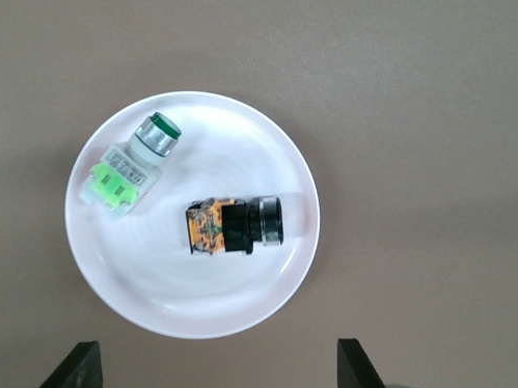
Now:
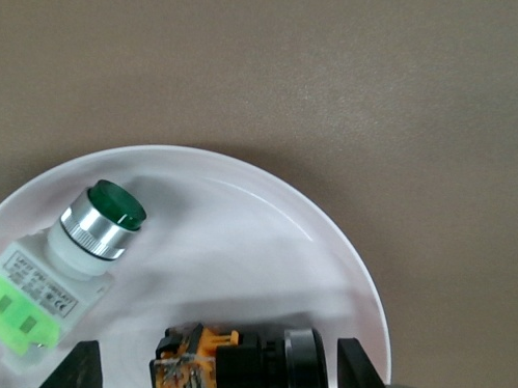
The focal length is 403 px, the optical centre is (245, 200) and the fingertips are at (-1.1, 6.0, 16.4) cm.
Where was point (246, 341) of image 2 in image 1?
[238, 202]
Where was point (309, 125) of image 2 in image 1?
[296, 87]
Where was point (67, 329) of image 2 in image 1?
[141, 192]
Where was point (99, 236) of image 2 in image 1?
[157, 140]
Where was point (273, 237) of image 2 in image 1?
[255, 147]
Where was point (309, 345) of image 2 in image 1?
[273, 205]
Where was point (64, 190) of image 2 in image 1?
[135, 119]
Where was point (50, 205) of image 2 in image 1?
[126, 128]
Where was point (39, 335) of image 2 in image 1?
[125, 196]
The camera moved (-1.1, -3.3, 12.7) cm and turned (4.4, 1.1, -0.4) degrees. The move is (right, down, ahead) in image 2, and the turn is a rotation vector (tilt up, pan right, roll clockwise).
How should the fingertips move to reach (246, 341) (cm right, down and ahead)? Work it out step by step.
Match in image 1: (238, 202)
Lens distortion: small
Corrected for the turn = (238, 202) rotated by (-4.4, -1.1, 0.4) degrees = (230, 233)
Disparity in y = 233 - 341 = -108 px
Pixels from centre = 233 - 200 = 33 px
Depth = (focal length · move down - pixels from centre · move ahead) / disparity = (403 · (-3.3) - 33 · 12.7) / (-108) = (-1329.9 - 419.1) / (-108) = -1749 / (-108) = 16.2 cm
Right of the camera = (x - centre x) · depth / focal length = (246 - 245) · 16.2 / 403 = 0.0 cm
Down from the camera = (y - centre y) · depth / focal length = (341 - 200) · 16.2 / 403 = 5.7 cm
From the fingertips = (right, down, depth) - fingertips = (0.0, 5.7, 16.2) - (-1.1, 6.0, 16.4) = (1.1, -0.3, -0.2) cm
Between the fingers? yes
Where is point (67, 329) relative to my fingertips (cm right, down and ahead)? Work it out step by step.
Match in image 1: (141, 192)
Lens distortion: small
Corrected for the turn = (141, 192) rotated by (-4.4, -1.1, 0.4) degrees = (133, 222)
Disparity in y = 222 - 329 = -107 px
Pixels from centre = 222 - 200 = 22 px
Depth = (focal length · move down - pixels from centre · move ahead) / disparity = (403 · (-3.3) - 22 · 12.7) / (-107) = (-1329.9 - 279.4) / (-107) = -1609.3 / (-107) = 15.0 cm
Right of the camera = (x - centre x) · depth / focal length = (67 - 245) · 15.0 / 403 = -6.6 cm
Down from the camera = (y - centre y) · depth / focal length = (329 - 200) · 15.0 / 403 = 4.8 cm
From the fingertips = (right, down, depth) - fingertips = (-6.6, 4.8, 15.0) - (-1.1, 6.0, 16.4) = (-5.5, -1.2, -1.4) cm
Between the fingers? no
